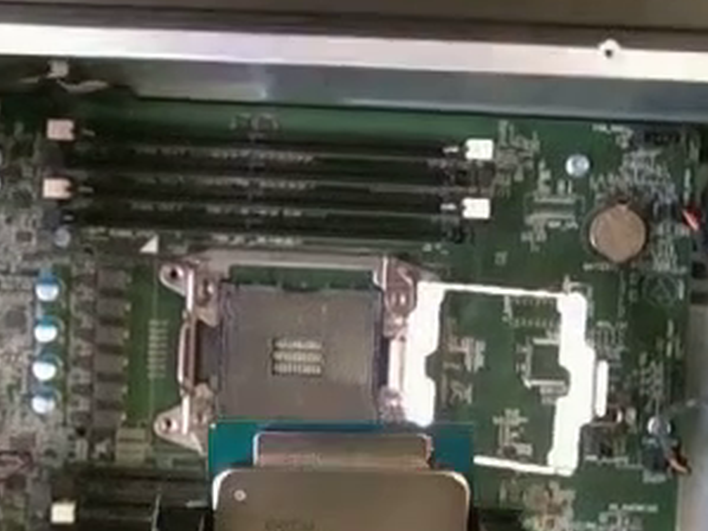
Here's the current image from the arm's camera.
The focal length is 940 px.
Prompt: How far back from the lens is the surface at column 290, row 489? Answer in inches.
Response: 6 in

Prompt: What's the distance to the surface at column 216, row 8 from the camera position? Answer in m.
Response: 0.19 m

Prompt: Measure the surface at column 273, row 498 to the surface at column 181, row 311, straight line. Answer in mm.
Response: 193 mm

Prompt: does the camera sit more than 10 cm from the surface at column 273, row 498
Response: Yes

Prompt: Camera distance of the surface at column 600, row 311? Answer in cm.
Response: 35 cm

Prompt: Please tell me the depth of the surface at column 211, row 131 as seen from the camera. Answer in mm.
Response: 338 mm

